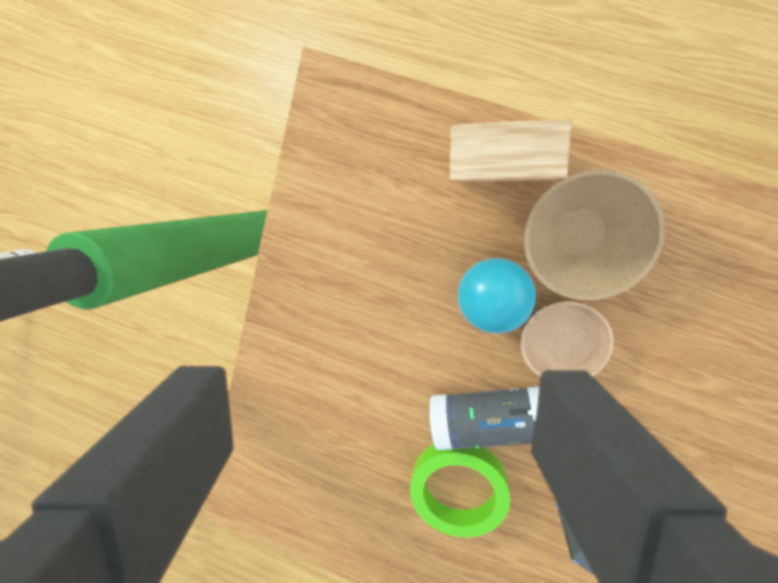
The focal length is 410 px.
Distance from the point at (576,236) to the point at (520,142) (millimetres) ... 144
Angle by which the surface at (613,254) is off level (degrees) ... 50
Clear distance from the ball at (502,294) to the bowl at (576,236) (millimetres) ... 5
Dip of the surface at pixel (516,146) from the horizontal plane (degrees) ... 0
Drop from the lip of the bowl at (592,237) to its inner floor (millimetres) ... 38
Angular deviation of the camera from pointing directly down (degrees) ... 18
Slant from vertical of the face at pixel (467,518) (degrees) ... 0
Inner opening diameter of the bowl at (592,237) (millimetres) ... 97
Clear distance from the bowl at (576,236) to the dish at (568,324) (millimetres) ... 15
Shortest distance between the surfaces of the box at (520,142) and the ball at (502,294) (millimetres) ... 66
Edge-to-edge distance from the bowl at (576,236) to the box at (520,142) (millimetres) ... 7
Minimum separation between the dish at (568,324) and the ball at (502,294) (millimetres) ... 8
